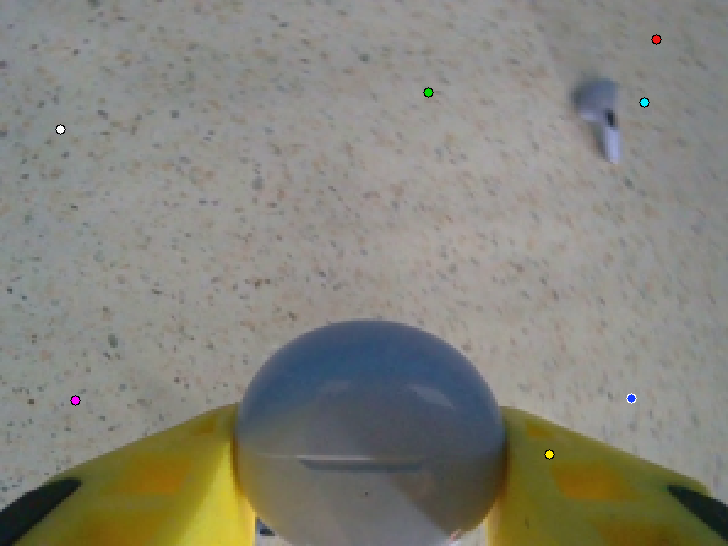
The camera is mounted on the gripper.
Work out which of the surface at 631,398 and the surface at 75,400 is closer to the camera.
The surface at 75,400.
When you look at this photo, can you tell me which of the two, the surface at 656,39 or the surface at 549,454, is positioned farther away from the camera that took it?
The surface at 656,39.
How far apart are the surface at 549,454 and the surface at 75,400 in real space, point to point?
184 mm.
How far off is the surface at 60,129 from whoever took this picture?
161 mm.
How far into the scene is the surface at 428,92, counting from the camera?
173 mm.
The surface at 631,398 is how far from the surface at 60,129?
265 mm.
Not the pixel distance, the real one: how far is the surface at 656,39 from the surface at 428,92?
98 mm.
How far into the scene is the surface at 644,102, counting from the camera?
182 mm.
